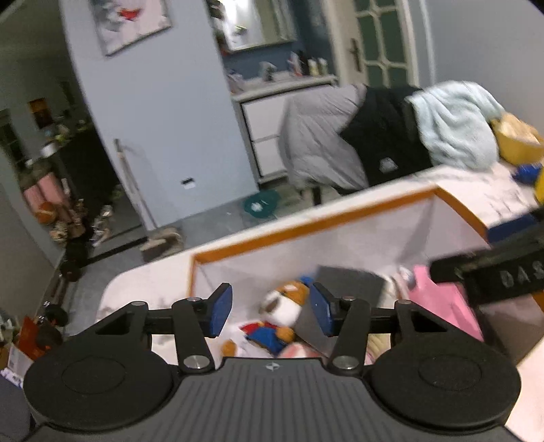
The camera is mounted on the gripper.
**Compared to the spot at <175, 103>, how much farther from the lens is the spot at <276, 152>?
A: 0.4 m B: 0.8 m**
A

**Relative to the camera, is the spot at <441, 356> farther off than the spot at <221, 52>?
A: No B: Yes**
A

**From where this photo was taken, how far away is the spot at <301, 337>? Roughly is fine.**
0.2 m.

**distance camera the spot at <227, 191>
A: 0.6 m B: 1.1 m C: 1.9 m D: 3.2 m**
C

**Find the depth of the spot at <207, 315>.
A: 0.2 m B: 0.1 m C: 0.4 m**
B

